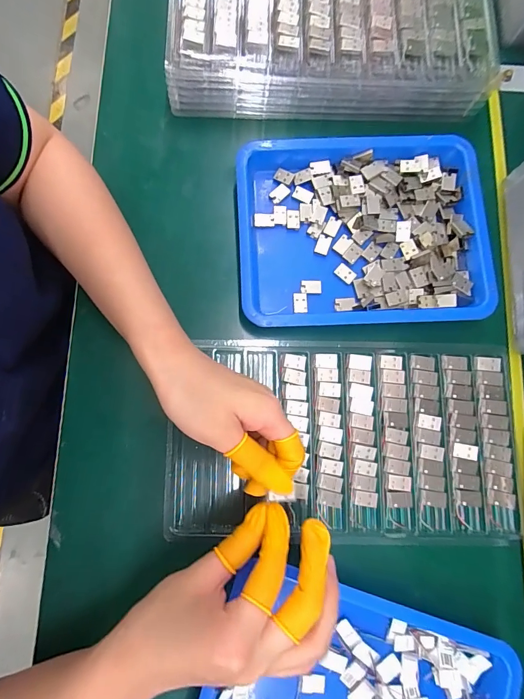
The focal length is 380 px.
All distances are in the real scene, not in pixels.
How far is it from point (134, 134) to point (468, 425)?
40.7cm

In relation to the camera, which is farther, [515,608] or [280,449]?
[515,608]

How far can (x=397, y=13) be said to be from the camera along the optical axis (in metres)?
0.355

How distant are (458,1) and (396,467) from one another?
1.381 feet

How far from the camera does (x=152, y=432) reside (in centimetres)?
32.6

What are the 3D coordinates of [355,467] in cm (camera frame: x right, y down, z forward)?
(7.6, 9.8, 32.2)

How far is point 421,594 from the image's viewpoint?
1.022 feet

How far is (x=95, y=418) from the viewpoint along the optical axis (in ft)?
1.046

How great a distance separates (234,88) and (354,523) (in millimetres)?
396

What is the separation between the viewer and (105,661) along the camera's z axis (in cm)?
21.3

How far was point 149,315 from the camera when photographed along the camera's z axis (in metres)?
0.250

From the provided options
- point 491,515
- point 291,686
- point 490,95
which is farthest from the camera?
point 490,95

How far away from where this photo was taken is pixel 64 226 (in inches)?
10.54

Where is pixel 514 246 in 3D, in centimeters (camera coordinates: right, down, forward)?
(22.8, -9.3, 36.4)

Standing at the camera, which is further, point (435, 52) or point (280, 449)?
point (435, 52)

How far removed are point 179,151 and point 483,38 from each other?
293 mm

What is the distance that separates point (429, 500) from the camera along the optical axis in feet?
1.057

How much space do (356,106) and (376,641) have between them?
0.465 metres

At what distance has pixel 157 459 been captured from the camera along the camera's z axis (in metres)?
0.326

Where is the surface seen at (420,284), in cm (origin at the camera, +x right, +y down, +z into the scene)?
(13.9, -5.7, 34.9)

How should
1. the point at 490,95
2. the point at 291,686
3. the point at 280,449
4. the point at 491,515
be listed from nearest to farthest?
1. the point at 280,449
2. the point at 291,686
3. the point at 491,515
4. the point at 490,95

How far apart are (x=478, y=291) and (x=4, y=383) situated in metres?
0.375
